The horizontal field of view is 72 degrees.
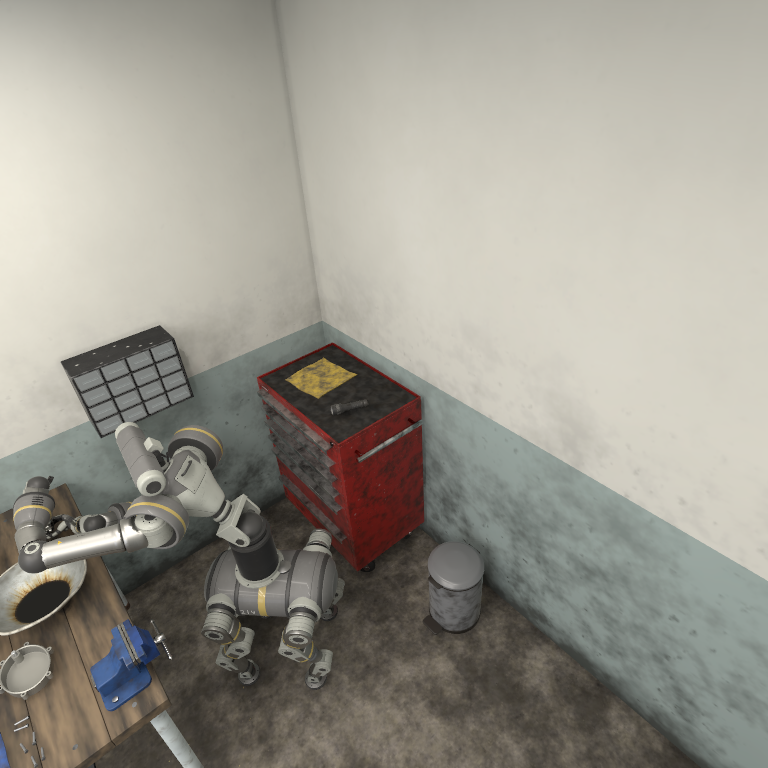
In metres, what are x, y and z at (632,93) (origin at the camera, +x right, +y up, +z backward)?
(0.563, 0.658, -1.189)

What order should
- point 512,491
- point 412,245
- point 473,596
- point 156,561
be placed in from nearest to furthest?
point 412,245 < point 512,491 < point 473,596 < point 156,561

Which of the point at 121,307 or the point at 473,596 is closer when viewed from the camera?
the point at 121,307

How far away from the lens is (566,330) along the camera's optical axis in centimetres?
160.6

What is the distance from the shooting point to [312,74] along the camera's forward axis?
2027mm

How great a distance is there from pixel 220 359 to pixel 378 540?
3.859 feet

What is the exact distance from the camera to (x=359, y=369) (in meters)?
2.574

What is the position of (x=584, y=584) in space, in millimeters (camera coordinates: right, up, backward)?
(782, -782, -2048)

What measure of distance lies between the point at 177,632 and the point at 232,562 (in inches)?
28.07

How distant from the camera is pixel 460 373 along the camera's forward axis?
2.094 metres

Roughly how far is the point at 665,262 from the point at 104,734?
193.1 centimetres

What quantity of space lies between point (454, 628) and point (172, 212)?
2181mm

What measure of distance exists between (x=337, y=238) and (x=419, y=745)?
2.142 metres

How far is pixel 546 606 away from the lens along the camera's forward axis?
231.3 cm

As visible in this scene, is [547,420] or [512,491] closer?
[547,420]

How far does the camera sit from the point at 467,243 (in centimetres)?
177.2

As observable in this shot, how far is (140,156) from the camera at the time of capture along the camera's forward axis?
1.939 meters

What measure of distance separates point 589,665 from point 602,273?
173.7cm

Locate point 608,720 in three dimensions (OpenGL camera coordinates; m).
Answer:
(0.905, -1.357, -2.117)

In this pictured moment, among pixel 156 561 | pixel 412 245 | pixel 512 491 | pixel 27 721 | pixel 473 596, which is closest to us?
pixel 27 721

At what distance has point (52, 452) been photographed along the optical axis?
7.145 feet

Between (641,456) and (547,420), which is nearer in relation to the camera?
(641,456)

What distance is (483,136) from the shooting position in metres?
1.544
